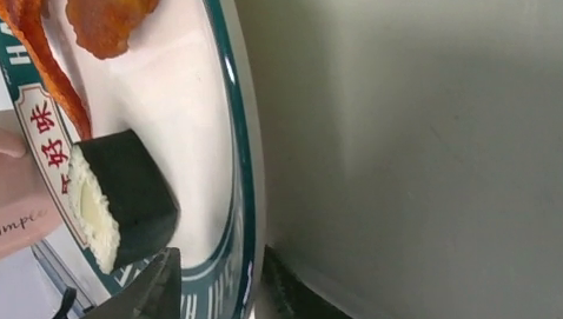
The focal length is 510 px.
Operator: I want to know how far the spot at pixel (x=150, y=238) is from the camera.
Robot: 17.1 centimetres
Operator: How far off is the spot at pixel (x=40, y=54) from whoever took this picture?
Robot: 19.8 centimetres
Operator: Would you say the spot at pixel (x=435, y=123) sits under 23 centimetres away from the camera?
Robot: yes
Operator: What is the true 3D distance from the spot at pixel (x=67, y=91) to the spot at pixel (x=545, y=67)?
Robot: 18.2 centimetres
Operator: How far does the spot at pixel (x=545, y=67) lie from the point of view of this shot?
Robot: 7.5 centimetres
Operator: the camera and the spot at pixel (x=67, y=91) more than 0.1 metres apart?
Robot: yes
